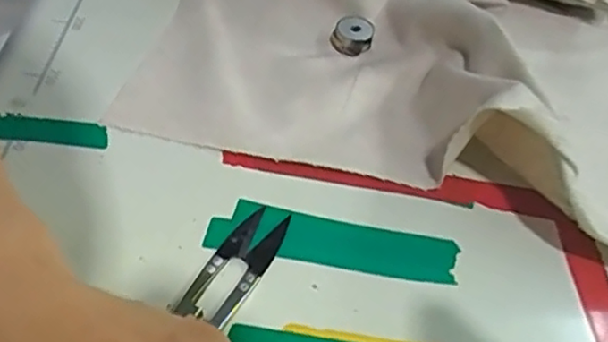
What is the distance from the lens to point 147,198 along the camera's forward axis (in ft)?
0.960

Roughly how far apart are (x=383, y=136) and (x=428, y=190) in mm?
39

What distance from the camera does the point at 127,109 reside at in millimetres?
326

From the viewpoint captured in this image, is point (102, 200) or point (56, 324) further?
point (102, 200)

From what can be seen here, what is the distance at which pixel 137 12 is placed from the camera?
15.35 inches

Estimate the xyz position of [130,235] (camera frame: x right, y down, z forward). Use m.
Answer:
(-0.077, 0.028, 0.278)

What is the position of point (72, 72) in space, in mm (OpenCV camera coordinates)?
(-126, -54, 345)

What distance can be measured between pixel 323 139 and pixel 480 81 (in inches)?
3.07

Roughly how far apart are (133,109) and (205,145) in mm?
45

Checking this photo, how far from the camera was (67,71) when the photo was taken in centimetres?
34.4

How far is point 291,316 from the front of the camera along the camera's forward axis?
0.255 m

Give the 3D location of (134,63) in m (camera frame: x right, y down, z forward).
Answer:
(-0.094, -0.060, 0.353)

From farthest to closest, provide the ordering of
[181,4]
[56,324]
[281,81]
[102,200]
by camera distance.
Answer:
[181,4], [281,81], [102,200], [56,324]

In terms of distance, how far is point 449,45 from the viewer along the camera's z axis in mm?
351

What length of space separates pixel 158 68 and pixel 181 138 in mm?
56

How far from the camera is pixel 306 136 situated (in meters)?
0.322

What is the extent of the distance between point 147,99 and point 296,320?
0.148 metres

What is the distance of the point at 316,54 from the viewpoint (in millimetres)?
374

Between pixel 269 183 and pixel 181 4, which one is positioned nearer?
pixel 269 183

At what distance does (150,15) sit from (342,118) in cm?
14.2

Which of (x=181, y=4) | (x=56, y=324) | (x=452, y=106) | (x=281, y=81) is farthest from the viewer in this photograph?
(x=181, y=4)

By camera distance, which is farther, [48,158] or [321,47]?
[321,47]

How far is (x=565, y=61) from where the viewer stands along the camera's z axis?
399mm
